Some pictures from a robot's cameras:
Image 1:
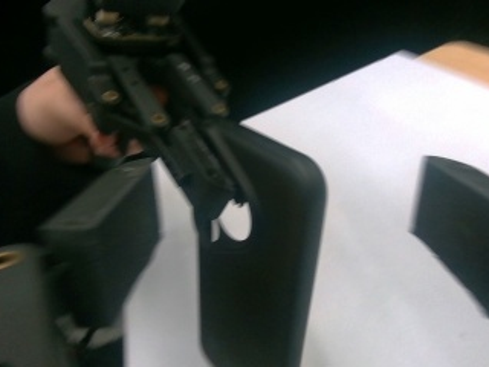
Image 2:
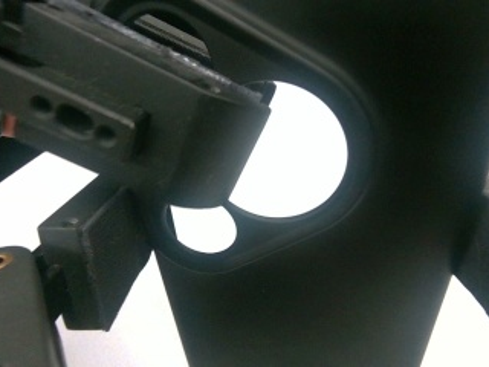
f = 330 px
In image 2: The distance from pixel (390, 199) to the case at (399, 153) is 0.011 m.
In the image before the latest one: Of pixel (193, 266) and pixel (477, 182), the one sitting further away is pixel (193, 266).
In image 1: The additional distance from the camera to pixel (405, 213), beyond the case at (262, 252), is 0.174 m.
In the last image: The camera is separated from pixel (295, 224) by 0.080 m.
